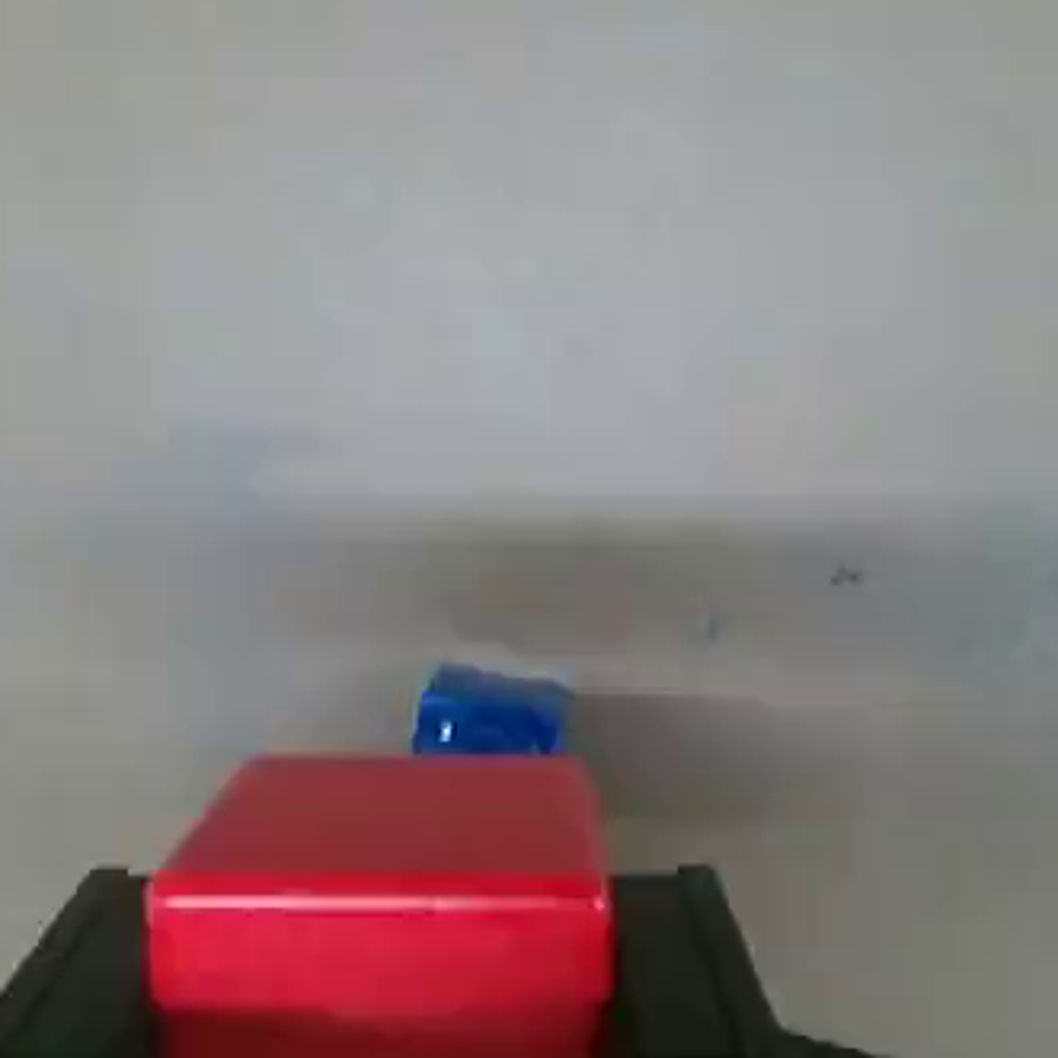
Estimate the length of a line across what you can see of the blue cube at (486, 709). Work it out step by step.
Actual size ≈ 3.5 cm
Edge pixels: (417, 709), (570, 709)
Size in the image = 570 - 417 = 153 px
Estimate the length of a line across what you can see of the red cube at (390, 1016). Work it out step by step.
Actual size ≈ 4.4 cm
Edge pixels: (161, 1016), (602, 1016)
Size in the image = 602 - 161 = 441 px
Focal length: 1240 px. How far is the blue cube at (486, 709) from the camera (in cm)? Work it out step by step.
Distance from the camera = focal length * actual size / size in the image = 1240 * 3.5 / 153 = 28.4 cm
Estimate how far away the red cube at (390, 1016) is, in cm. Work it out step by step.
Distance from the camera = focal length * actual size / size in the image = 1240 * 4.4 / 441 = 12.4 cm
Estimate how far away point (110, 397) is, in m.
0.302
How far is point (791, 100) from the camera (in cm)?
28.7
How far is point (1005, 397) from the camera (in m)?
0.289
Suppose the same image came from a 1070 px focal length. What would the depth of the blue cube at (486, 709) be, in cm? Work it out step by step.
Distance from the camera = focal length * actual size / size in the image = 1070 * 3.5 / 153 = 24.5 cm
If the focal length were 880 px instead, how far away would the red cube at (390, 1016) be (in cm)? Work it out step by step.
Distance from the camera = focal length * actual size / size in the image = 880 * 4.4 / 441 = 8.8 cm
